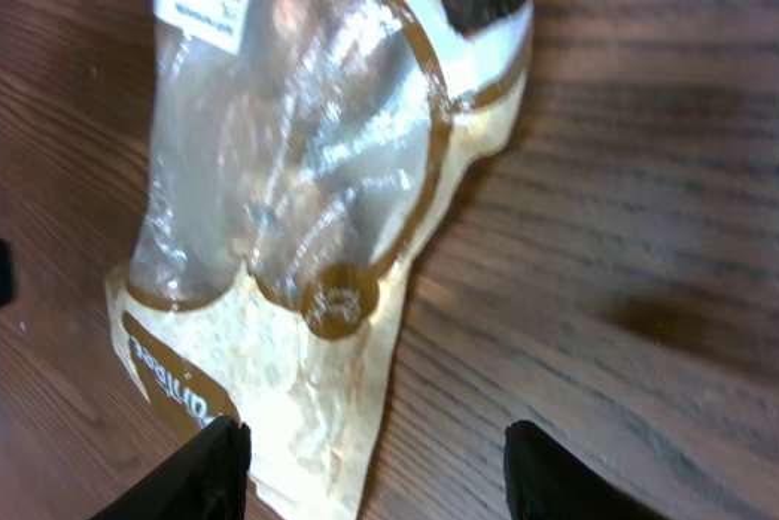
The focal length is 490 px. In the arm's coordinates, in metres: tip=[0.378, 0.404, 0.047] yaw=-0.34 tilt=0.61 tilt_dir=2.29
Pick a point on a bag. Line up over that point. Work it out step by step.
Bag: pixel (337, 102)
Going straight down, the gripper lands at: (482, 366)
Gap right in the picture ~ -0.031 m
Gap up in the picture ~ 0.072 m
Picture right, in the arm's axes = (cos(yaw), sin(yaw)) = (cos(-0.34), sin(-0.34)) = (0.943, -0.333)
Picture up, in the arm's axes = (-sin(yaw), cos(yaw)) = (0.333, 0.943)
Move = gap right * picture right + gap up * picture up = -0.031 * (0.943, -0.333) + 0.072 * (0.333, 0.943) = (-0.005, 0.078) m
New position = tip + move = (0.378, 0.404) + (-0.005, 0.078) = (0.373, 0.482) m
Length of the move = sqrt((-0.005)**2 + 0.078**2) = 0.078 m
Already lined up (within 0.02 m)? 0.078 >= 0.02, so no
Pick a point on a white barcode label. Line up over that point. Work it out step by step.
White barcode label: pixel (204, 21)
Going straight down, the gripper lands at: (482, 366)
Gap right in the picture ~ -0.074 m
Gap up in the picture ~ 0.098 m
Picture right, in the arm's axes = (cos(yaw), sin(yaw)) = (cos(-0.34), sin(-0.34)) = (0.943, -0.333)
Picture up, in the arm's axes = (-sin(yaw), cos(yaw)) = (0.333, 0.943)
Move = gap right * picture right + gap up * picture up = -0.074 * (0.943, -0.333) + 0.098 * (0.333, 0.943) = (-0.037, 0.117) m
New position = tip + move = (0.378, 0.404) + (-0.037, 0.117) = (0.341, 0.521) m
Length of the move = sqrt((-0.037)**2 + 0.117**2) = 0.123 m
Already lined up (within 0.02 m)? 0.123 >= 0.02, so no
